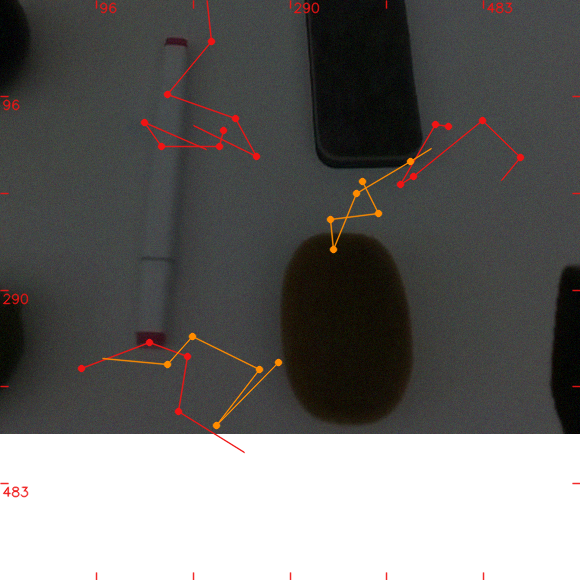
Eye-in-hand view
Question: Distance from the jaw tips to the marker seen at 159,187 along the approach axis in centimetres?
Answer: 25.6 cm.

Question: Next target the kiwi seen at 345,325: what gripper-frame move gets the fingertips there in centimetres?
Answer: 4.1 cm to the right, 14.0 cm down, 18.3 cm forward.

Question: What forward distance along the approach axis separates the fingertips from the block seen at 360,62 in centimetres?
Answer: 29.8 cm.

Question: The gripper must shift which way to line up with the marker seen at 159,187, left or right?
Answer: Left.

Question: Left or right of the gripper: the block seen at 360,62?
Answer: Right.

